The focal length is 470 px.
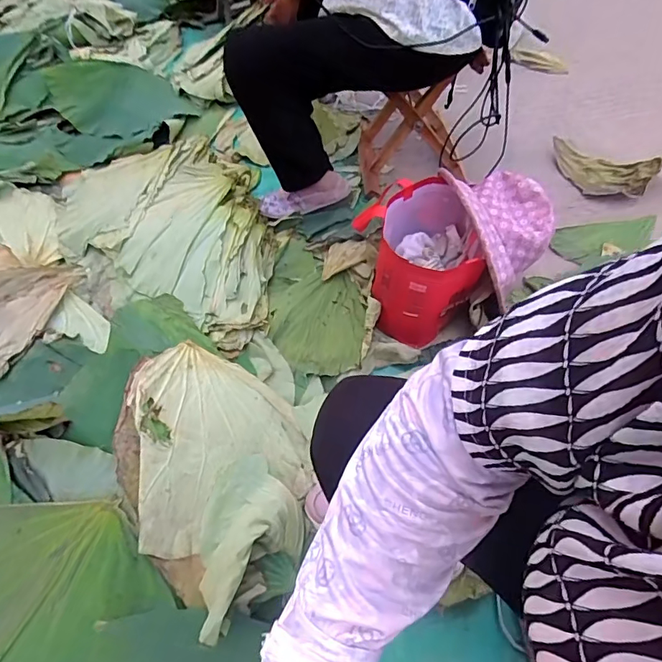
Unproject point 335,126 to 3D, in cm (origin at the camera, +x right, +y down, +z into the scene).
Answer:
(1.3, -55.9, 129.8)

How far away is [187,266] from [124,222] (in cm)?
22.9

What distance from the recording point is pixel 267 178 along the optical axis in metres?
1.247

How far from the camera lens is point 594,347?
20.2cm

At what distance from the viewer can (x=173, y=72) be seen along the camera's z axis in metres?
1.602

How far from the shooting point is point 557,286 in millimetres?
235

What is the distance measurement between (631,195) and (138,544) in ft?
4.013

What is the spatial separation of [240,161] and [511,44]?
3.213ft

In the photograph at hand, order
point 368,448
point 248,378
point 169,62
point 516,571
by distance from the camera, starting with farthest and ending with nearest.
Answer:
point 169,62, point 248,378, point 516,571, point 368,448

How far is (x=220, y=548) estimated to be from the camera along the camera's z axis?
0.639 metres

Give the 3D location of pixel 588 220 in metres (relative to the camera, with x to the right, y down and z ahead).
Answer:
(0.619, -0.265, 1.134)

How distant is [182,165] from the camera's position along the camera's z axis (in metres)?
1.143

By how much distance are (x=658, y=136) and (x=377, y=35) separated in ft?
2.973

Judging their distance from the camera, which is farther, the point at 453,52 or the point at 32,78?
the point at 32,78

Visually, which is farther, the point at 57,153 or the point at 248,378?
the point at 57,153

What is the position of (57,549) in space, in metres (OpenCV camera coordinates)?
(-0.339, 0.271, 0.588)

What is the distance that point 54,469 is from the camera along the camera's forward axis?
601 mm

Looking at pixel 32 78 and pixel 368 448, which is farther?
pixel 32 78

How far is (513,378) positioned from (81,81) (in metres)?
1.686

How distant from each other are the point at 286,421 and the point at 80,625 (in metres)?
0.379

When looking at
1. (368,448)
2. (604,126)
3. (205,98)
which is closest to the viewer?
(368,448)

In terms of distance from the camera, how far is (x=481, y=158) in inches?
42.94

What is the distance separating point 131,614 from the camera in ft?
1.924
